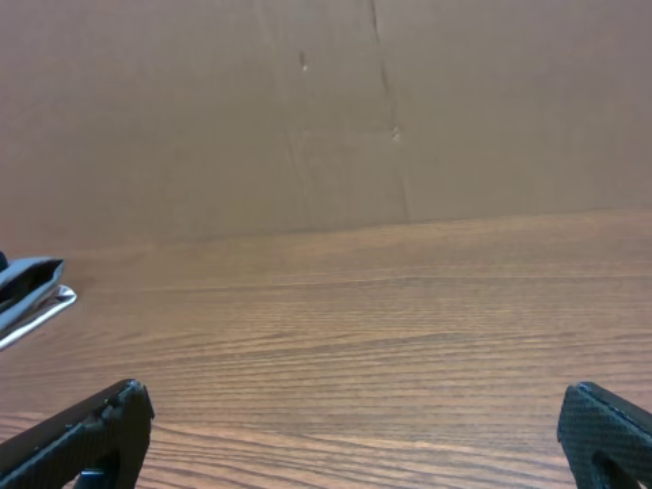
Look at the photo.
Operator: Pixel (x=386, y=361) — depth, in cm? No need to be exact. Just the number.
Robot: 38
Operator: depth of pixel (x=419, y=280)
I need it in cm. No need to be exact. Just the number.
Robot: 49
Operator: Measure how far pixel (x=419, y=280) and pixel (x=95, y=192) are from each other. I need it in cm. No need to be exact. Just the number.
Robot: 58
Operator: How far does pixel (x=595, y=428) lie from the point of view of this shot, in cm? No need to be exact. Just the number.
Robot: 8
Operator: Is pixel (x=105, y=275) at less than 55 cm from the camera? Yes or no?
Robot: No.
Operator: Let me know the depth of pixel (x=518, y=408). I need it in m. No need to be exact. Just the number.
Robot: 0.31
